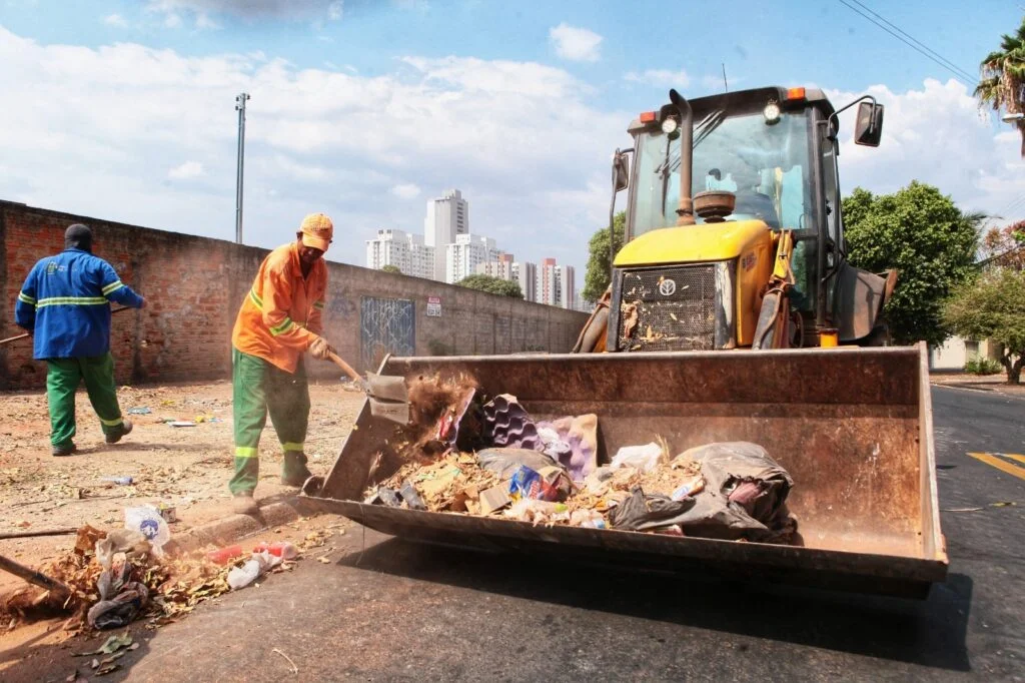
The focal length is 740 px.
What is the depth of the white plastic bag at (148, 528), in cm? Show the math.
Endpoints: (126, 507), (167, 543)
True size ≈ 26.2 cm
Apparent size = √((167 - 126)² + (543 - 507)²) = 55 px
Distance = focal length × true size / apparent size = 740 × 26.2 / 55 = 352.5 cm
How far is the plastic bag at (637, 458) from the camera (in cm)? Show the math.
Endpoints: (610, 463), (663, 454)
True size ≈ 29.9 cm
Apparent size = √((663 - 610)² + (463 - 454)²) = 54 px
Distance = focal length × true size / apparent size = 740 × 29.9 / 54 = 409.7 cm
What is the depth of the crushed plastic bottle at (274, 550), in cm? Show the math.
Endpoints: (255, 546), (299, 553)
True size ≈ 22.9 cm
Apparent size = √((299 - 255)² + (553 - 546)²) = 45 px
Distance = focal length × true size / apparent size = 740 × 22.9 / 45 = 376.6 cm
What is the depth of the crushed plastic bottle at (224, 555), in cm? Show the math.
Endpoints: (209, 560), (242, 548)
True size ≈ 17.5 cm
Apparent size = √((242 - 209)² + (560 - 548)²) = 35 px
Distance = focal length × true size / apparent size = 740 × 17.5 / 35 = 370.0 cm
